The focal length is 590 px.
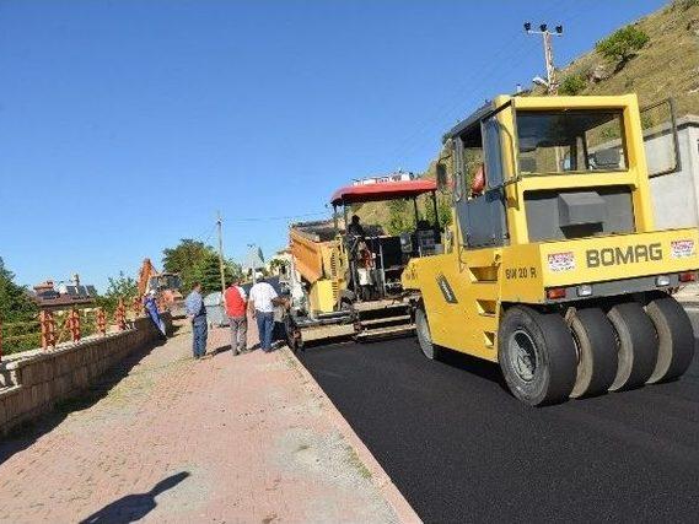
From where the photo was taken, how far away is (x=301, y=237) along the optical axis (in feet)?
49.1

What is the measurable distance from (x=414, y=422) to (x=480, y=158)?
3.08 metres

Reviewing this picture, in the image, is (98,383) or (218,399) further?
(98,383)

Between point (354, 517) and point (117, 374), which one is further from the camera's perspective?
point (117, 374)

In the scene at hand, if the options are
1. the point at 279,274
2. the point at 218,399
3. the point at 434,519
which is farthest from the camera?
the point at 279,274

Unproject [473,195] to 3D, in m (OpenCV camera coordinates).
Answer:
(1.51, -0.81, 7.15)

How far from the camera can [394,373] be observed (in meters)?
8.49

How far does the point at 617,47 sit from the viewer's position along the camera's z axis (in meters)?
62.0

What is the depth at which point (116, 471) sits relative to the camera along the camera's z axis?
5405 millimetres

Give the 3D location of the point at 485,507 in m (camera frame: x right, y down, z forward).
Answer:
(0.88, 1.59, 3.80)

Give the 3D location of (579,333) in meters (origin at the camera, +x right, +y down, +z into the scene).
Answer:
(2.26, 0.70, 5.76)

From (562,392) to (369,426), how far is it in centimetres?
193

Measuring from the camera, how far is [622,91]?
5364 centimetres

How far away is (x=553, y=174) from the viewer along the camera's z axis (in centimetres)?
631

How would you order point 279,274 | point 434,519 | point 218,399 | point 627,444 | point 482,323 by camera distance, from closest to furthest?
point 434,519
point 627,444
point 482,323
point 218,399
point 279,274

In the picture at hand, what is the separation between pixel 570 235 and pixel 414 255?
5.52m

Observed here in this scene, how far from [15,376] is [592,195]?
7.24 metres

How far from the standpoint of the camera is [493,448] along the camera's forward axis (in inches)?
191

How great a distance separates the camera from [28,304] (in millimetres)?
31436

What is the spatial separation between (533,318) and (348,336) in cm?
692

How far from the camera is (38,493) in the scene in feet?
16.5

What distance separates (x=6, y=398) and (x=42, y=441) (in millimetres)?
712

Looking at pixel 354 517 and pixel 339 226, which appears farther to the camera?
pixel 339 226
